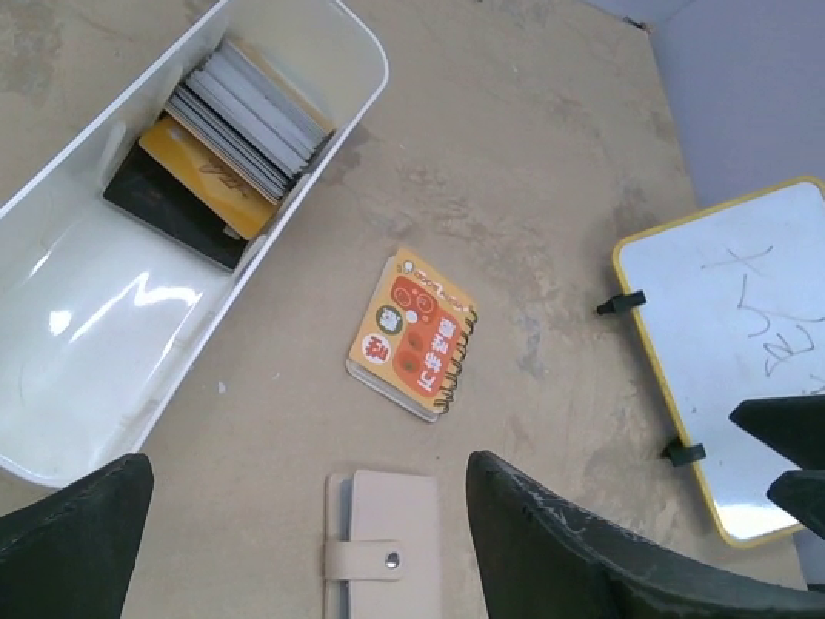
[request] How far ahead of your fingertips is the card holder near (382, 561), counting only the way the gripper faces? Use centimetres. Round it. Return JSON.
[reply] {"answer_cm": 7}
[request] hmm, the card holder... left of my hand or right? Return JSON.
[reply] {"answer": "right"}
